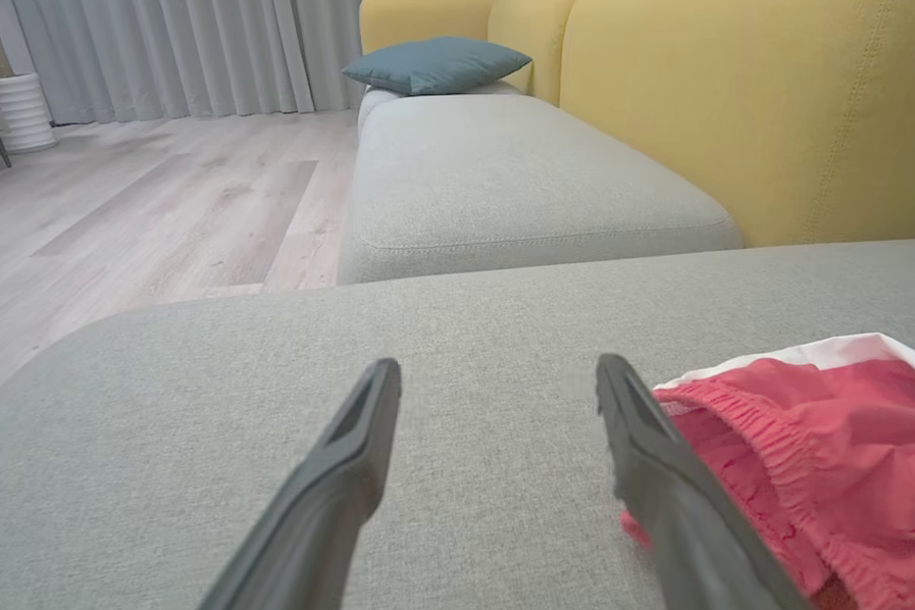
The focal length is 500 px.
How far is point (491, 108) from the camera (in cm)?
125.9
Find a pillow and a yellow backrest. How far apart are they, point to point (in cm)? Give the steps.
Pillow: pixel (439, 65), depth ≈ 156.1 cm
Yellow backrest: pixel (815, 70), depth ≈ 60.0 cm
Gap across the image ≈ 76.9 cm
Depth gap = 156.1 - 60.0 = 96.1 cm
Distance = √(gap across the image² + depth gap²) = √(76.9² + 96.1²) = 123.1 cm
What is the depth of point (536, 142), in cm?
92.7
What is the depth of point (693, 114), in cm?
85.7
